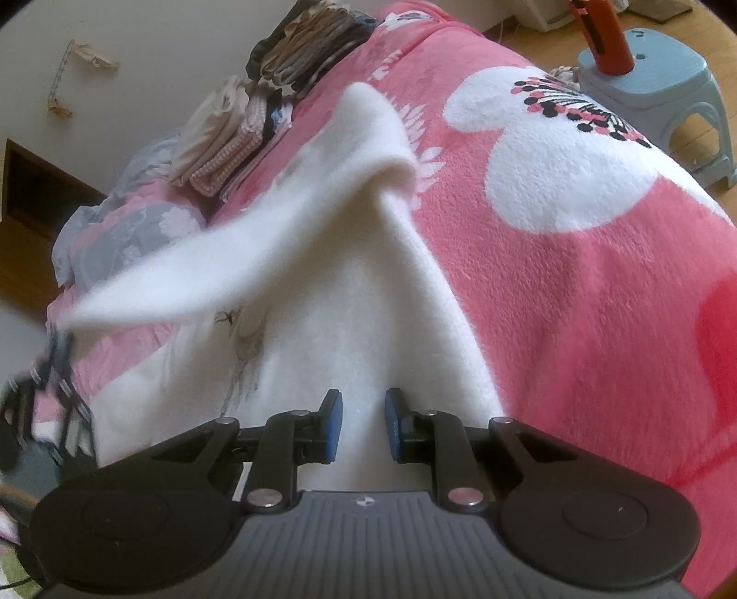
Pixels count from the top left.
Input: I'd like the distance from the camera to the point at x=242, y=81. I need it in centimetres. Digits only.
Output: 61.7
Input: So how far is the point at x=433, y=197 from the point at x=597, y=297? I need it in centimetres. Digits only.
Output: 11.1
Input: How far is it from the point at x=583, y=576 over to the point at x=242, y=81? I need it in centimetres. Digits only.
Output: 87.6
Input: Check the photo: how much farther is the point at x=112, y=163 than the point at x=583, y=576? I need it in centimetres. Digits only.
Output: 139.7
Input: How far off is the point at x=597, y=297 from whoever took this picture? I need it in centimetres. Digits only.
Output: 10.9
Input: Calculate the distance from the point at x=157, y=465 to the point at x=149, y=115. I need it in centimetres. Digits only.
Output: 189.7
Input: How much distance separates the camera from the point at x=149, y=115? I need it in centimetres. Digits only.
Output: 126.0
